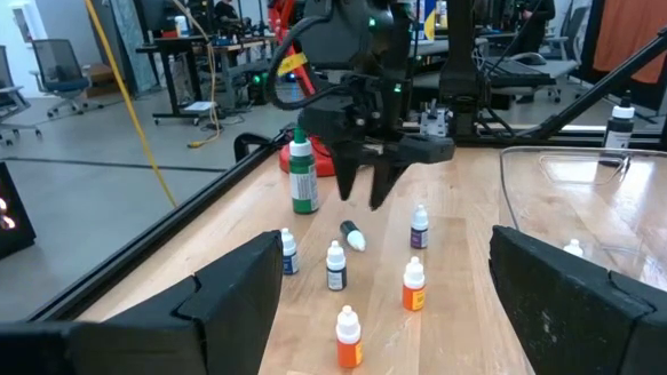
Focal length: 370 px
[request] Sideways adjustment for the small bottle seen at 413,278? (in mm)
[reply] 43 mm to the right.
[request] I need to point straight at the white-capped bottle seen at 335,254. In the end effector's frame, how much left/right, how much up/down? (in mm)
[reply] 24 mm to the left, 130 mm down.
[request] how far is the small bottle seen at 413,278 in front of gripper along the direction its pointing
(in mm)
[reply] Around 164 mm.
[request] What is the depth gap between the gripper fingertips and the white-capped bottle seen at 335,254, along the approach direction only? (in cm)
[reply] Around 19.7 cm.
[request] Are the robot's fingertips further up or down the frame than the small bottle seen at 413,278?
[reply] Up.
